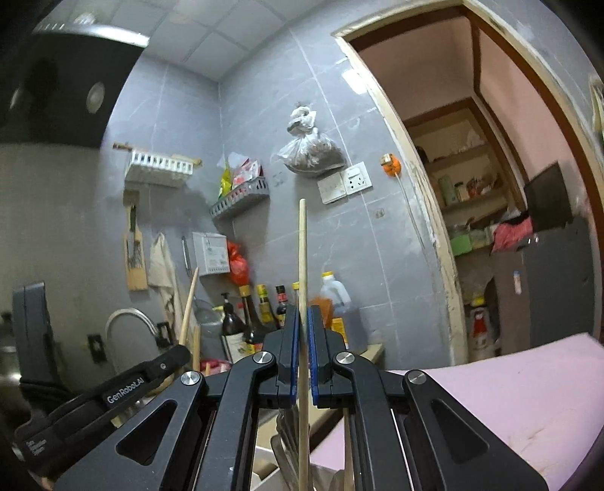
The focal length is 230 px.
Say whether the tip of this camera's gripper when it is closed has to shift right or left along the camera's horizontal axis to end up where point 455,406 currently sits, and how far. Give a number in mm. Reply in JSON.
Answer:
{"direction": "right", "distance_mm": 45}

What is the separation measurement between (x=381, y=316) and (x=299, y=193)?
49.2 cm

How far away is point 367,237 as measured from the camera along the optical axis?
66.6cm

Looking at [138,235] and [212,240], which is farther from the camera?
[212,240]

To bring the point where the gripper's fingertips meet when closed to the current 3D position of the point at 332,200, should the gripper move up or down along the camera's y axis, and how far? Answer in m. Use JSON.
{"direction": "up", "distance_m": 0.200}

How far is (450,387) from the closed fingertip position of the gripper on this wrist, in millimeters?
341

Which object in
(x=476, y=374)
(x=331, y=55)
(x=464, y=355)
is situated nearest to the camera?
(x=476, y=374)

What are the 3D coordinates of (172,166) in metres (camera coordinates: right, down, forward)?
(-0.441, -0.297, 0.682)

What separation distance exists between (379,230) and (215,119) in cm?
105.3

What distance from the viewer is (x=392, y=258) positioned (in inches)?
24.63

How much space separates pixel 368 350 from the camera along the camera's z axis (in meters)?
0.610

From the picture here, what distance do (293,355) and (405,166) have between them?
0.667 metres

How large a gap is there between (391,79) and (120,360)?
2.466 meters

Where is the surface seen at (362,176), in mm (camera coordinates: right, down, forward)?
(190, -231, 663)

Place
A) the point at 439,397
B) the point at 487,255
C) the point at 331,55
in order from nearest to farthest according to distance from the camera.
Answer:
the point at 439,397, the point at 331,55, the point at 487,255

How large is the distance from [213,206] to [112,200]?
0.432 meters

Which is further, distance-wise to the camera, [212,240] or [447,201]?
[447,201]

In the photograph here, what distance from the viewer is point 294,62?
0.812 metres

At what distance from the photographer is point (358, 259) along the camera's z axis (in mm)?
683

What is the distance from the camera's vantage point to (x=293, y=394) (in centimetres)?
6.3

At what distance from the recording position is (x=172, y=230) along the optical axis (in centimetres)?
76.1

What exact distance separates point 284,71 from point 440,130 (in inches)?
60.28

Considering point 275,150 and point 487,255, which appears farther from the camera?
point 487,255

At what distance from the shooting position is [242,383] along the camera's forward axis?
0.207ft

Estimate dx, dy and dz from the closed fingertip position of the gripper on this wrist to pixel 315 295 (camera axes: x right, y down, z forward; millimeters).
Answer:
(53, 108, 637)

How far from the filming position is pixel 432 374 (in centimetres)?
33.8

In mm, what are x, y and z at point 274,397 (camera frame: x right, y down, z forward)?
(-8, 45, 62)
